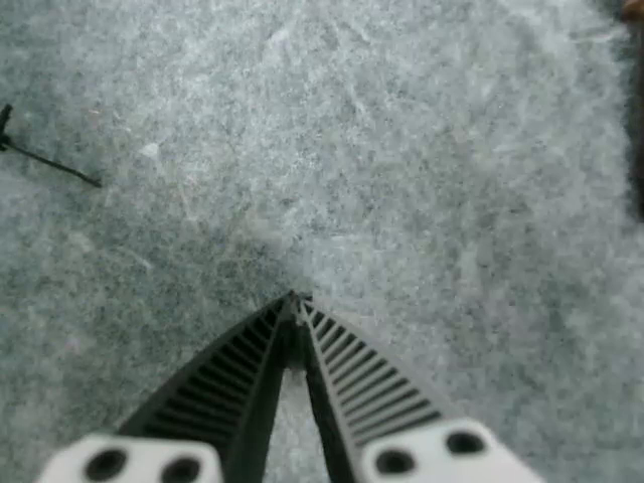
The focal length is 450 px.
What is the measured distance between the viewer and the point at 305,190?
133mm

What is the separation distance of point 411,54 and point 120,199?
96 millimetres

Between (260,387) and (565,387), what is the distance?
89 mm

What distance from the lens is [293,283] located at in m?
0.13

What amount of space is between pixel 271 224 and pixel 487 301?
0.217 ft

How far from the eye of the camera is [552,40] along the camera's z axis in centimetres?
13.4

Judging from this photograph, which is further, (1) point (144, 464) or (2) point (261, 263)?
(2) point (261, 263)

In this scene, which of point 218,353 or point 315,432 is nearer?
point 218,353

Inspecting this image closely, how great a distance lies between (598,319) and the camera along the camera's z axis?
12.9 centimetres

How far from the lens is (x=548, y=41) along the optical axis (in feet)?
0.44

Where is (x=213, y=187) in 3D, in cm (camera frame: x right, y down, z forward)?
(-3.2, -1.6, 13.4)

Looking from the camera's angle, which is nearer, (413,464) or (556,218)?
(413,464)

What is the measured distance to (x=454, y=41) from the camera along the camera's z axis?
0.440ft

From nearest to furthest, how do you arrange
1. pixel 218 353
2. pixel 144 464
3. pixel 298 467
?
pixel 144 464
pixel 218 353
pixel 298 467

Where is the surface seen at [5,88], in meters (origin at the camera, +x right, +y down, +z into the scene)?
(-0.096, -0.046, 0.137)

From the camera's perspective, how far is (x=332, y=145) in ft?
0.44

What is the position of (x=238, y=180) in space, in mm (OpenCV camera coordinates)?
(-24, -18, 134)

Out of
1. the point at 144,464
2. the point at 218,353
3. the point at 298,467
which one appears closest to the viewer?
the point at 144,464

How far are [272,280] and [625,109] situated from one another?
0.11 m

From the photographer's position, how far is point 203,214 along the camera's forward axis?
0.13m

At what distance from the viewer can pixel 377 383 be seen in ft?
0.30

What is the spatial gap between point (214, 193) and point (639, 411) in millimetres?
136

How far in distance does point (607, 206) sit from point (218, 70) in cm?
12.0
